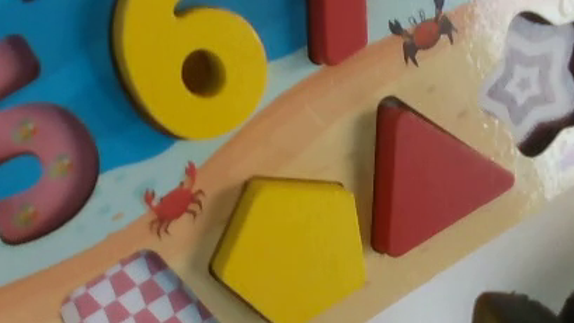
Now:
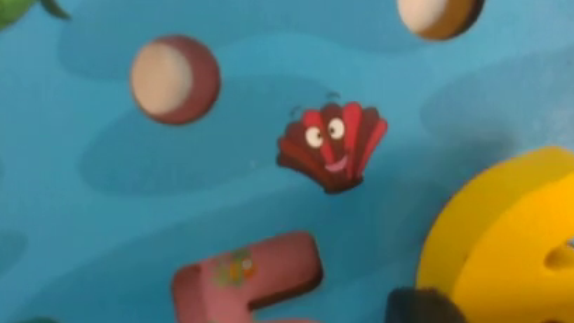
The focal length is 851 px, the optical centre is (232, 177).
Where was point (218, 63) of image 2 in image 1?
out of view
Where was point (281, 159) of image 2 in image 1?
out of view
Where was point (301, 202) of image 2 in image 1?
[6, 13]
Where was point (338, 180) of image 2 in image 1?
out of view
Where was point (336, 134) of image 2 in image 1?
out of view
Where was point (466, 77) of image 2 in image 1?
out of view
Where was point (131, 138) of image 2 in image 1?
out of view
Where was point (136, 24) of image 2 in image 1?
out of view
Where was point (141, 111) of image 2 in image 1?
out of view
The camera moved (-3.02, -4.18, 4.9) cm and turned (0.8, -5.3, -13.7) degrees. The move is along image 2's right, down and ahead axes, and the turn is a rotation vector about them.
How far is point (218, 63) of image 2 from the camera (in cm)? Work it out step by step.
Same point in image 1: out of view, so can't triangulate
Depth ≈ 12.0 cm
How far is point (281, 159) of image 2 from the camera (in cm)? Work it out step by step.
Same point in image 1: out of view, so can't triangulate
Depth ≈ 12.3 cm
